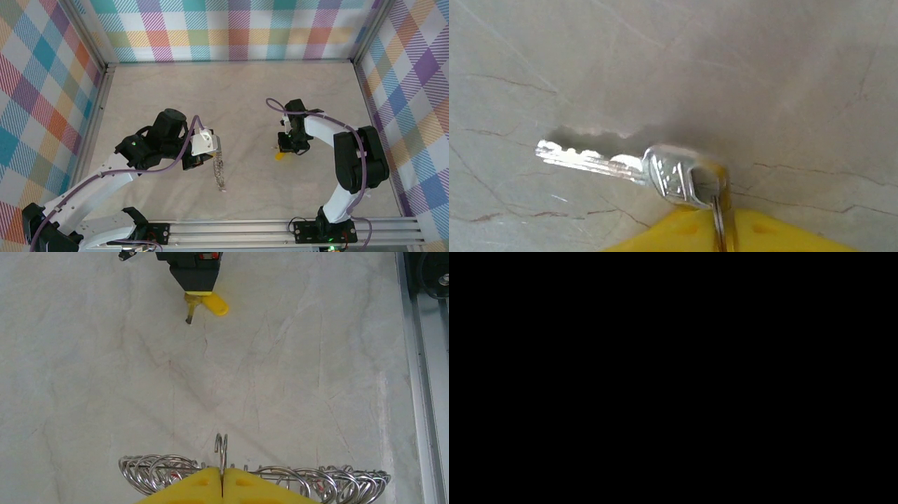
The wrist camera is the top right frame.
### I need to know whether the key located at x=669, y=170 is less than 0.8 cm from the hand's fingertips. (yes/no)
No.

